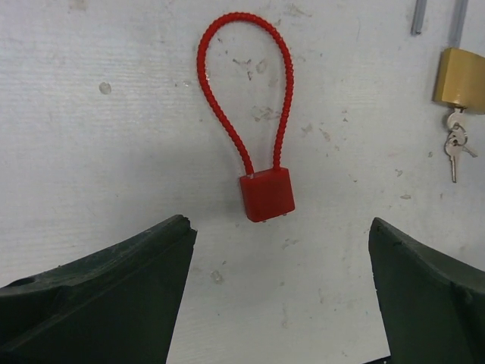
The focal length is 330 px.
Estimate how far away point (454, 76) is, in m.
0.273
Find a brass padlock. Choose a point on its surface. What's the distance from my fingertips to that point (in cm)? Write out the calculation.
Where the fingertips would meet: at (277, 223), depth ≈ 14.9 cm
Brass padlock: at (466, 70), depth ≈ 27.5 cm
Ahead = object depth - fingertip depth = 27.5 - 14.9 = 12.6 cm
Right of the fingertips ≈ 15.5 cm
Down from the fingertips ≈ -11.5 cm
Straight-line distance = √(ahead² + right² + down²) = √(12.6² + 15.5² + (-11.5)²) = 23.0 cm
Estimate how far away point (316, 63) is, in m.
0.242
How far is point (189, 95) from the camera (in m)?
0.213
